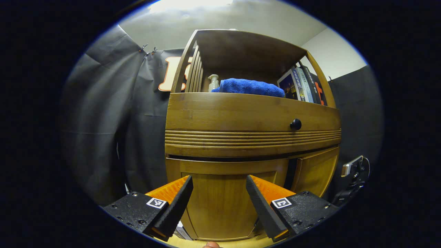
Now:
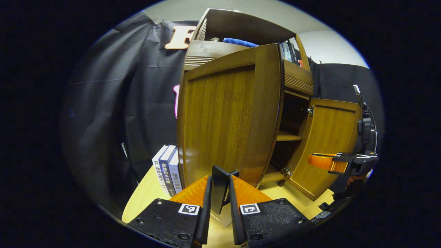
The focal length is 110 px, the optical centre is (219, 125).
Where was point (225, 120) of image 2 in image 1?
hidden
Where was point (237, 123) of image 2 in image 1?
hidden
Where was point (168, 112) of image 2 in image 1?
hidden
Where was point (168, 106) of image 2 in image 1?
hidden
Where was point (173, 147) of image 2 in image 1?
hidden
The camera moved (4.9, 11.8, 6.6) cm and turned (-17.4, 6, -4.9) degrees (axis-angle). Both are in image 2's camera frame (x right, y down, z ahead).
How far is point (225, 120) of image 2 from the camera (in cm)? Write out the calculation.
In image 1: hidden, so can't triangulate
Estimated depth ≈ 16.3 cm
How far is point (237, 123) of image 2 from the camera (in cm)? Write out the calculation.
In image 1: hidden, so can't triangulate
Estimated depth ≈ 14.5 cm
